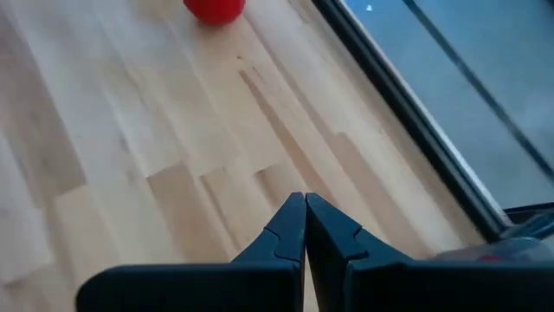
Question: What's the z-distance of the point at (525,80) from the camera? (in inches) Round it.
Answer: 66 in

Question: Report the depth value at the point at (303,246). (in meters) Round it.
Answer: 0.07 m

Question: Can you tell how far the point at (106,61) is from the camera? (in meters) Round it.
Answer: 0.29 m

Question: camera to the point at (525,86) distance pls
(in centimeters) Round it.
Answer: 166 cm

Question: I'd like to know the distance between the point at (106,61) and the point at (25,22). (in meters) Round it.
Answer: 0.09 m

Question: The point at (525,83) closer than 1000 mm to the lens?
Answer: no

